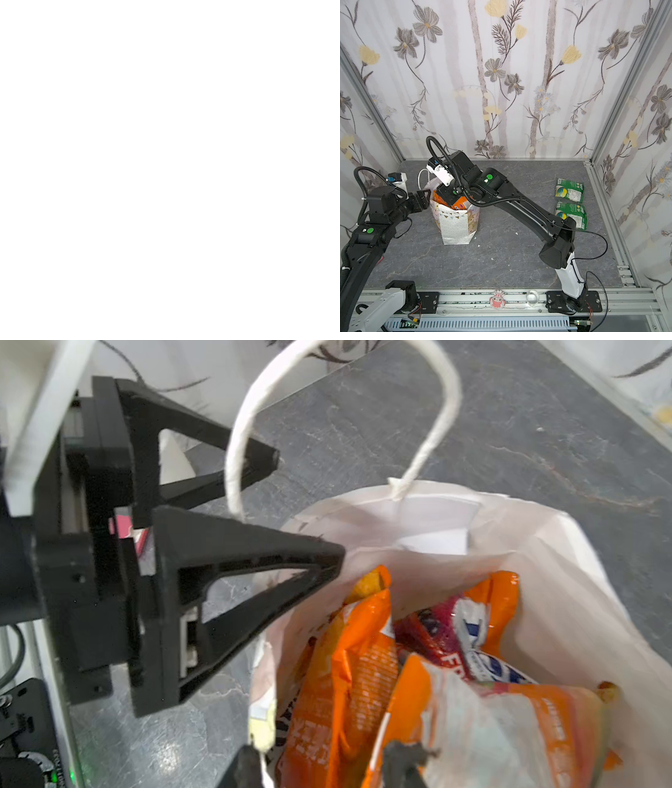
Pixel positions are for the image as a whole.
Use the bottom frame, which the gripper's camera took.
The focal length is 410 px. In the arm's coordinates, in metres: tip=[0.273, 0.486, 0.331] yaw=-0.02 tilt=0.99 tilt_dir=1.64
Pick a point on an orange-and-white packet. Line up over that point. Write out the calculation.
Orange-and-white packet: at (495, 752)
Spot straight below the gripper: (342, 774)
Error right in the image ~ 0.061 m
Error up in the image ~ 0.007 m
Image right, in the arm's axes = (cos(yaw), sin(yaw)) = (cos(-0.02), sin(-0.02)) = (1.000, -0.020)
Image up, in the arm's axes = (-sin(yaw), cos(yaw)) = (0.020, 1.000)
Move = error right * image right + error up * image up = 0.061 * (1.000, -0.020) + 0.007 * (0.020, 1.000) = (0.061, 0.006) m
New position = tip + move = (0.273, 0.486) + (0.061, 0.006) = (0.334, 0.492) m
Length of the move = sqrt(0.061**2 + 0.006**2) = 0.061 m
Lined up before the move (within 0.02 m)? 0.061 >= 0.02, so no
